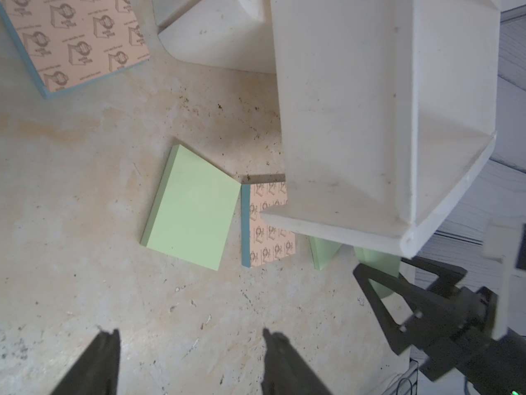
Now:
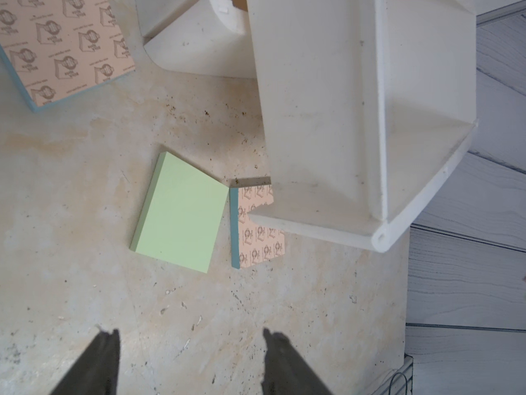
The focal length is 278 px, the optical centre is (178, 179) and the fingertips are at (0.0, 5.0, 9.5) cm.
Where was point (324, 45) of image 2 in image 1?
[355, 31]
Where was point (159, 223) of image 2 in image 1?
[170, 218]
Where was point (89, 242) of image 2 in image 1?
[99, 236]
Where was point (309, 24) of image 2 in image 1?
[339, 9]
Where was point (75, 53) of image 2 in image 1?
[89, 39]
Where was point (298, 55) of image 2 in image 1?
[325, 42]
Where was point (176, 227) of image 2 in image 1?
[187, 223]
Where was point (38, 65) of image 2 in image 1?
[51, 49]
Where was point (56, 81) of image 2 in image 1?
[70, 67]
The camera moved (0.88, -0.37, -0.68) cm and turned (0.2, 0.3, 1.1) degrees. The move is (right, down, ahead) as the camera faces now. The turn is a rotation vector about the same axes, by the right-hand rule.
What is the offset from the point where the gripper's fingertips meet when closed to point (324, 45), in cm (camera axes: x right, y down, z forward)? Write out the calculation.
Same point in image 1: (355, 31)
Lens distortion: small
With the camera's turn undone = (355, 31) rotated by (-0.2, -0.3, -1.1) degrees = (350, 29)
Disparity in x = 350 − 324 = 26 px
Pixels from centre = 350 − 178 = 172 px
Depth = (focal length × move right − pixels from centre × move ahead) ÷ disparity = (278 × 0.88 − 172 × (-0.68)) ÷ 26 = (244.64 − (-116.96)) ÷ 26 = 361.6 ÷ 26 = 13.9 cm
Right of the camera ≈ 7.3 cm
Down from the camera ≈ -6.3 cm
Offset = (right, down, depth) − fingertips = (7.3, -6.3, 13.9) − (0.0, 5.0, 9.5) = (7.3, -11.3, 4.4) cm
Between the fingers? no
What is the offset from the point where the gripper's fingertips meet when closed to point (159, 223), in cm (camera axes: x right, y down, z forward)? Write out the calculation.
Same point in image 1: (170, 218)
Lens distortion: small, but non-square pixels can throw off triangulation
Estimated depth ≈ 21.8 cm
Right of the camera ≈ -1.5 cm
Down from the camera ≈ 3.2 cm
Offset = (right, down, depth) − fingertips = (-1.5, 3.2, 21.8) − (0.0, 5.0, 9.5) = (-1.5, -1.8, 12.3) cm
Between the fingers? no
